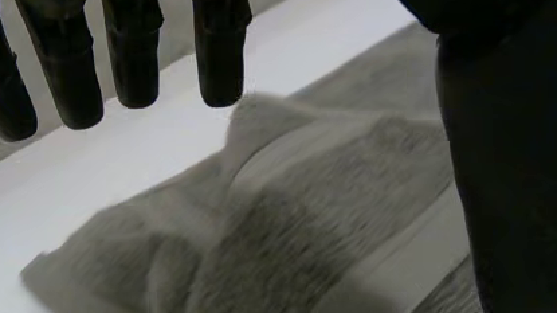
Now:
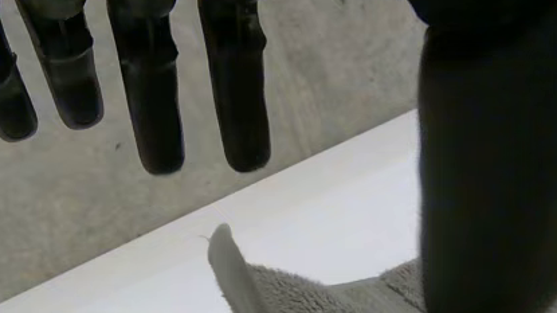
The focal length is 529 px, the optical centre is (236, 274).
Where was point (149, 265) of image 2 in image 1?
[9, 183]
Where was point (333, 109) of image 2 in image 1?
[174, 20]
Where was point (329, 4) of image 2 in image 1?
out of view
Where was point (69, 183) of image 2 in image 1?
out of view
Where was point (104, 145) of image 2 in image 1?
out of view
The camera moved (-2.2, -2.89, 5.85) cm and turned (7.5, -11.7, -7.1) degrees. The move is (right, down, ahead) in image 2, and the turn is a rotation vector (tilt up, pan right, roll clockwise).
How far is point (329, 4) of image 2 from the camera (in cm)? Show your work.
In image 1: out of view, so can't triangulate
Depth ≈ 60.6 cm
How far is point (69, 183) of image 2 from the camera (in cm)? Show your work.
In image 1: out of view, so can't triangulate
Depth ≈ 56.0 cm
